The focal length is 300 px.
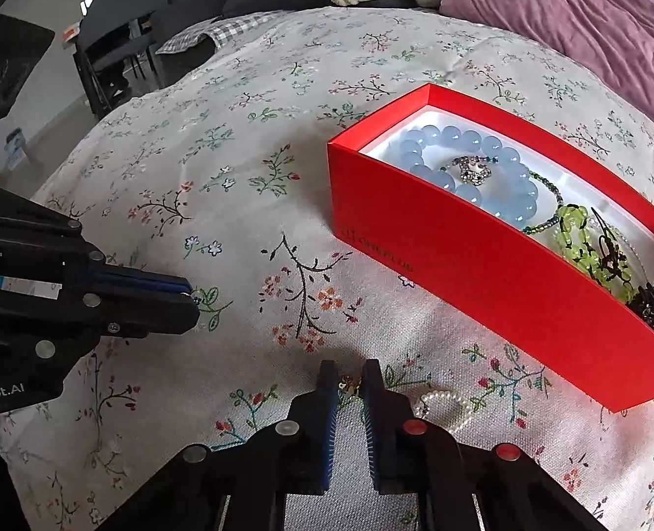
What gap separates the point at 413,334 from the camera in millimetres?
119

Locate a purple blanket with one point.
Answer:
(619, 61)

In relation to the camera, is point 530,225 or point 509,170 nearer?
point 530,225

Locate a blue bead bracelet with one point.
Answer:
[468, 163]

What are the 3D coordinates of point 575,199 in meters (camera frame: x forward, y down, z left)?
(0.114, -0.038, -0.125)

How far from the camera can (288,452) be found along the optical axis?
0.068 metres

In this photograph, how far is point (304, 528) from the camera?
79mm

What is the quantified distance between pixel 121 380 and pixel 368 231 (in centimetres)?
13.5

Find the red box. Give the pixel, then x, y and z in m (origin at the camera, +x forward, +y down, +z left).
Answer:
(497, 286), at (0.099, 0.007, -0.062)

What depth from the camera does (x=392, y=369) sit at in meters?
0.113

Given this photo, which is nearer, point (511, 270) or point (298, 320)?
point (511, 270)

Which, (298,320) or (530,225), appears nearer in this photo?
(530,225)

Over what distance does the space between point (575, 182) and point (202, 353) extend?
0.204 meters

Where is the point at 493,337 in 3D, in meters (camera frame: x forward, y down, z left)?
(0.114, 0.030, -0.071)

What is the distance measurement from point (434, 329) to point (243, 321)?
0.084 metres

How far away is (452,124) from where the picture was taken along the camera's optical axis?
0.473ft

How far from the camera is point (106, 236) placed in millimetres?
169

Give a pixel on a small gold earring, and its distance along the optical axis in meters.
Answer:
(350, 384), 0.113 meters

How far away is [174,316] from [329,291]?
0.069 meters

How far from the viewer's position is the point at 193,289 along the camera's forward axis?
0.142 meters

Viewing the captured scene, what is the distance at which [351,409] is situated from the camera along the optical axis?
10.7 centimetres
